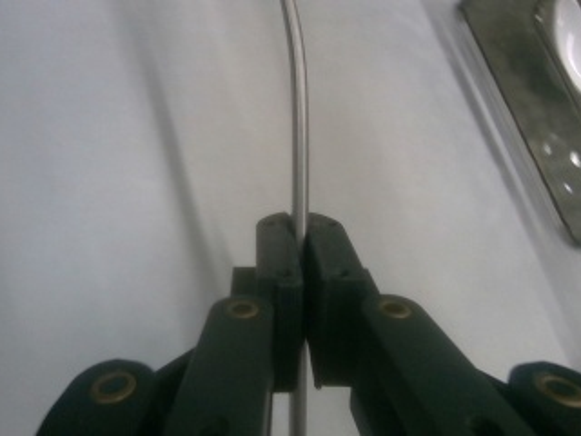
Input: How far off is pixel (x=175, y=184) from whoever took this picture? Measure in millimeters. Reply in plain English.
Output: Estimated at 132 mm.
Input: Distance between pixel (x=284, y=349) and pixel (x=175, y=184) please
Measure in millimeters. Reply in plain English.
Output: It comes to 77 mm.
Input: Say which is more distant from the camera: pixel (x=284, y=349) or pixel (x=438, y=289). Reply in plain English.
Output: It would be pixel (x=438, y=289).
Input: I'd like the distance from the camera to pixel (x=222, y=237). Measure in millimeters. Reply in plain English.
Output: Pixel (x=222, y=237) sits about 134 mm away.
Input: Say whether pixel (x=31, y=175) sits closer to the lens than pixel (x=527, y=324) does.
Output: Yes.
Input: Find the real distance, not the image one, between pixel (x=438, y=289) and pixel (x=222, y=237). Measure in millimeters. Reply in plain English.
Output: I'd say 92 mm.
